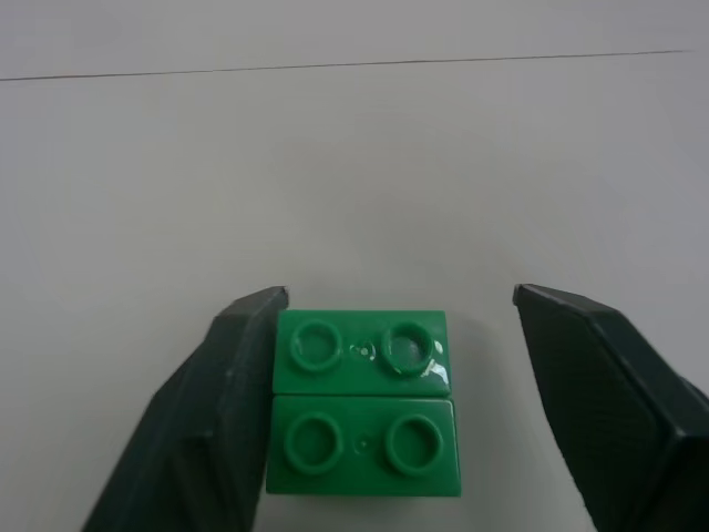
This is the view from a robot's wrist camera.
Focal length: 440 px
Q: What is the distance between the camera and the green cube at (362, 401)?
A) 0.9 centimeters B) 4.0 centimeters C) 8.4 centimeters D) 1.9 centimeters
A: C)
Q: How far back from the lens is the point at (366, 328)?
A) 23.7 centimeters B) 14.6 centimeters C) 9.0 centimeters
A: C)
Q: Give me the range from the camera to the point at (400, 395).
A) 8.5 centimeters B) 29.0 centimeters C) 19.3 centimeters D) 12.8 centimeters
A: A)
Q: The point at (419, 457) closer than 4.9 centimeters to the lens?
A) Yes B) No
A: B)
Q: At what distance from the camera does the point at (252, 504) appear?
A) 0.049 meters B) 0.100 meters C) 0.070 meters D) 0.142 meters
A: C)
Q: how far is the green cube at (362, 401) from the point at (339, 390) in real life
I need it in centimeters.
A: 0.5 centimeters
